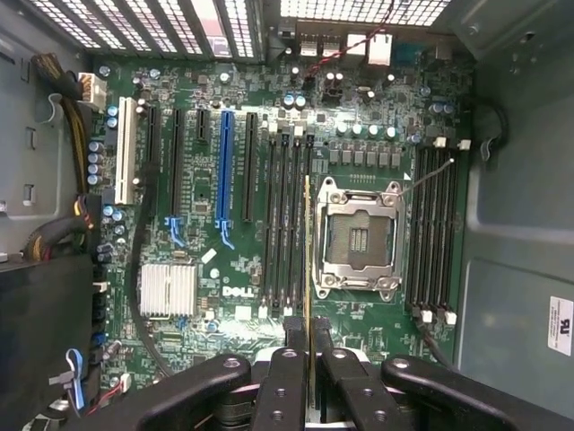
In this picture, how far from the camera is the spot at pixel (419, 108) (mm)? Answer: About 300 mm
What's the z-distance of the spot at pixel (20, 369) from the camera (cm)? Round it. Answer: About 20 cm
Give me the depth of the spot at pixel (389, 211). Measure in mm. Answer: About 297 mm
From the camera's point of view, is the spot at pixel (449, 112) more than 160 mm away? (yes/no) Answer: Yes
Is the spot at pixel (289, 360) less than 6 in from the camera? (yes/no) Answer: Yes
